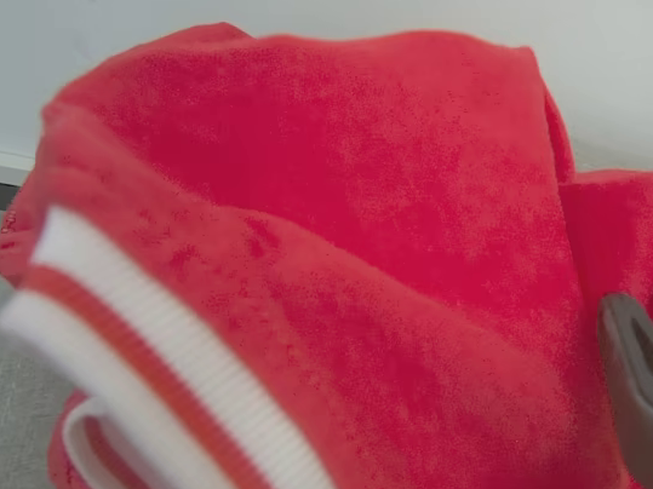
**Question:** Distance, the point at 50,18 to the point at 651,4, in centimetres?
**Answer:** 40.2

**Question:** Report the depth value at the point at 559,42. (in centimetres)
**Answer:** 40.1

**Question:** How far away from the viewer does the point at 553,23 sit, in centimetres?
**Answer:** 39.3

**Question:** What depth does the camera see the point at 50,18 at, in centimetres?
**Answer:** 46.3

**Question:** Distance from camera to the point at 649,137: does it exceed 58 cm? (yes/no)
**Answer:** no

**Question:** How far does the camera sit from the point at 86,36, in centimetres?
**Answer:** 47.1

